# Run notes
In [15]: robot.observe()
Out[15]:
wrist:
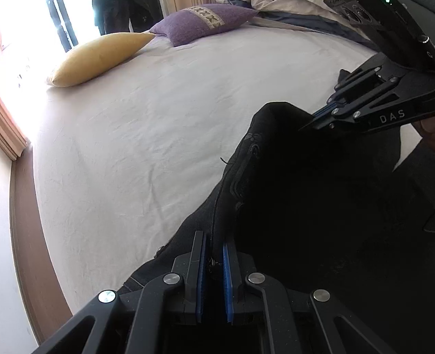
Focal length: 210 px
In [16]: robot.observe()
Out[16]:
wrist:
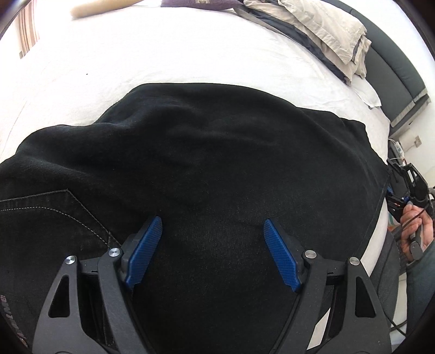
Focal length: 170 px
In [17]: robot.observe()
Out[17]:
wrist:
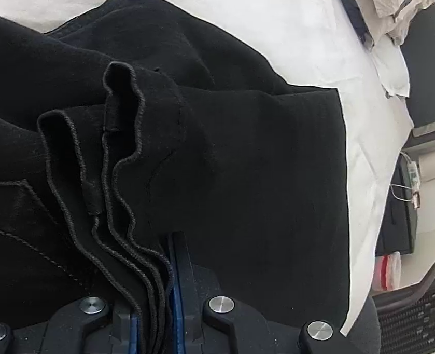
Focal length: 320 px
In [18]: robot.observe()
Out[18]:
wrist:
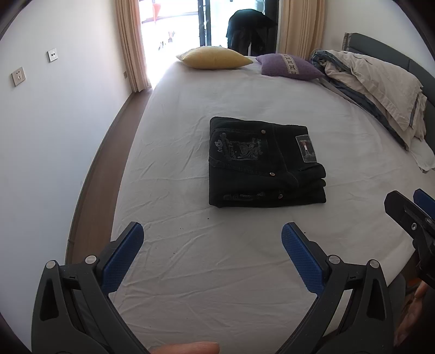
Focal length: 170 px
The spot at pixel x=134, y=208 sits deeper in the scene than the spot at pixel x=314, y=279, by 8.7 inches.
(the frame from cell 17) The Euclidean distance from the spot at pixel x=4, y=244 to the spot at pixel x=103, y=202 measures 1.5 inches.
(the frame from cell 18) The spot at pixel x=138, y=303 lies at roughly 7.2 inches from the camera.
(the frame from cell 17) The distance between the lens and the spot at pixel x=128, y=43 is 6.3 inches.
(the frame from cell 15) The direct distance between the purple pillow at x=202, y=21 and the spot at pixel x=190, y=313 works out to 33.0 inches.
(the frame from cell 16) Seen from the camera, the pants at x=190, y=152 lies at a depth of 5.4 inches.
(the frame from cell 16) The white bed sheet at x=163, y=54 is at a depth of 7.5 inches.
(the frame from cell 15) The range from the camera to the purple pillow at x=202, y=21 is 24.8 inches.
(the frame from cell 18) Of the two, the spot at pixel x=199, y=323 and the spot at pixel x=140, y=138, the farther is the spot at pixel x=140, y=138.
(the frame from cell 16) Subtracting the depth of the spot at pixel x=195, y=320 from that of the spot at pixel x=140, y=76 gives 2.7 inches.
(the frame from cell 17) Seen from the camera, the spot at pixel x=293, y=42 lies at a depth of 14.6 inches.
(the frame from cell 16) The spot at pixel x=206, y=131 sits 5.8 inches from the camera.
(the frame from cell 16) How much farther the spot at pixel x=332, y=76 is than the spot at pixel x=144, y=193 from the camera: 12.9 inches.
